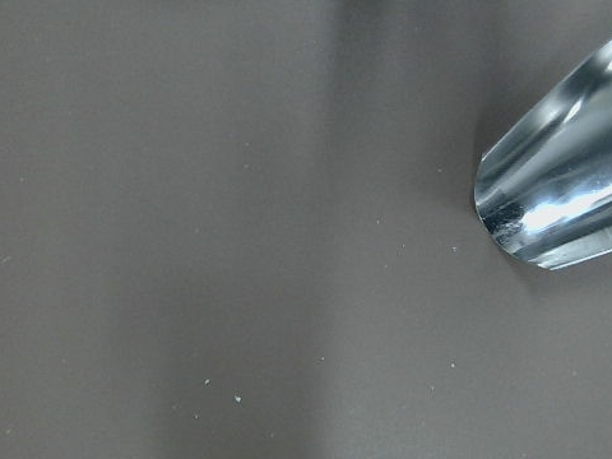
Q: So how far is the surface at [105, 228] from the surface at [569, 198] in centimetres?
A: 24.7 centimeters.
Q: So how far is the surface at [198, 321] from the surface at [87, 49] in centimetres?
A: 16.1 centimeters.
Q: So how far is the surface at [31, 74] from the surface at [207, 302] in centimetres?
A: 15.9 centimeters.
